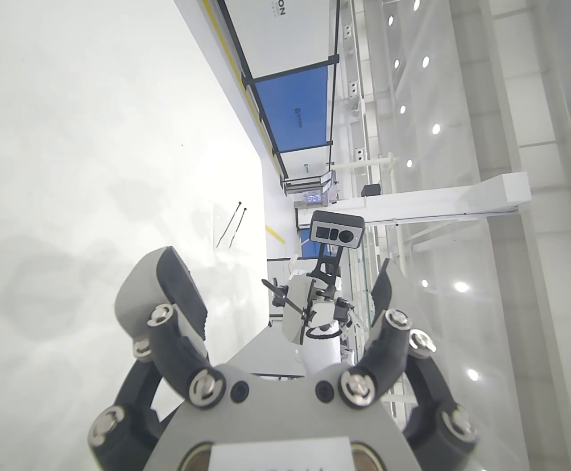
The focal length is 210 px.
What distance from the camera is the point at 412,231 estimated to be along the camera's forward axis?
4.154 m

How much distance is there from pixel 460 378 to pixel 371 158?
4458 mm

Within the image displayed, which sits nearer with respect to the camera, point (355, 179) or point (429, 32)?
point (429, 32)

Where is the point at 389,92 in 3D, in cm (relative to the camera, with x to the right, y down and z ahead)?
(237.2, -341.2, 437.9)

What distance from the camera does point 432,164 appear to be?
339.2cm

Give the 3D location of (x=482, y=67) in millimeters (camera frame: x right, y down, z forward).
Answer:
(2535, -2277, 2372)

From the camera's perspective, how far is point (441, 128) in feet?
10.267

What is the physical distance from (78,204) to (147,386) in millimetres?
180

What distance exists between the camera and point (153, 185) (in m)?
0.250

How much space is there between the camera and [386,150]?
454.1 centimetres

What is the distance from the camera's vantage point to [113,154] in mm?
201

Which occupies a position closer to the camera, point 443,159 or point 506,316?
point 506,316

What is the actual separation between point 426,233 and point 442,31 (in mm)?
3169

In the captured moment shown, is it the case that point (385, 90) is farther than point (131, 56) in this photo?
Yes

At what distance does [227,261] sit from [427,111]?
4575 millimetres

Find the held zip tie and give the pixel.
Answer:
(286, 300)

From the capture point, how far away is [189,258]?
0.311 metres

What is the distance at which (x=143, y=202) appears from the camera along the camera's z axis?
0.235 m
